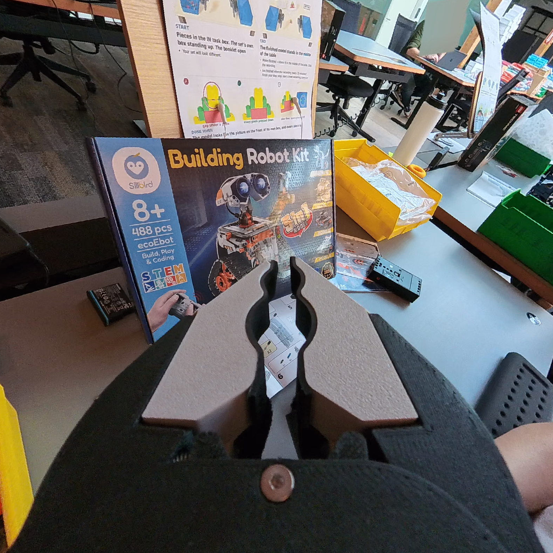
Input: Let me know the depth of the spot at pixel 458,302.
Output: Around 60.5 cm.
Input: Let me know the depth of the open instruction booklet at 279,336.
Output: Around 42.1 cm.
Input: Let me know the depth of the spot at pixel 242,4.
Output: Around 36.6 cm.
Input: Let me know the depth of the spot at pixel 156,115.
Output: Around 34.3 cm.
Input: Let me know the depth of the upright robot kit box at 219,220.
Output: Around 35.4 cm.
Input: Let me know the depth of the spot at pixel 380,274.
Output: Around 55.4 cm.
